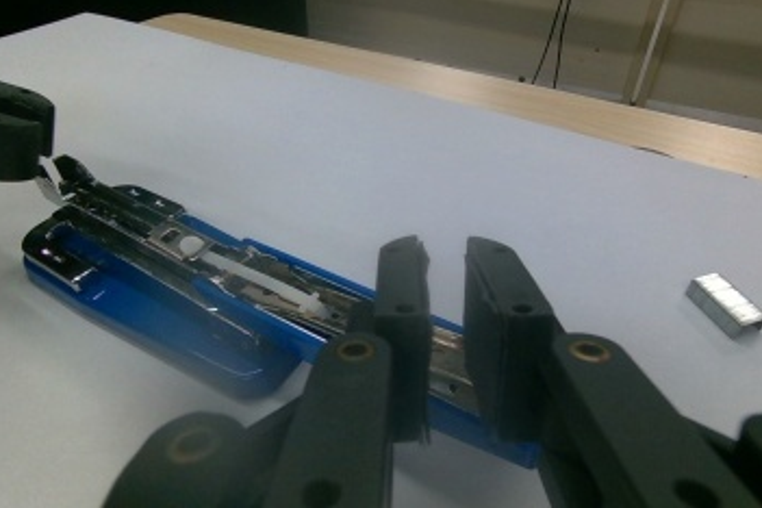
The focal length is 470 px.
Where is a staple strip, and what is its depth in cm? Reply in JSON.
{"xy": [730, 307], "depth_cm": 16.8}
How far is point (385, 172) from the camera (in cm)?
24.9
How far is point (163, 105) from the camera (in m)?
0.318
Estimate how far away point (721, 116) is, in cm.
120.4
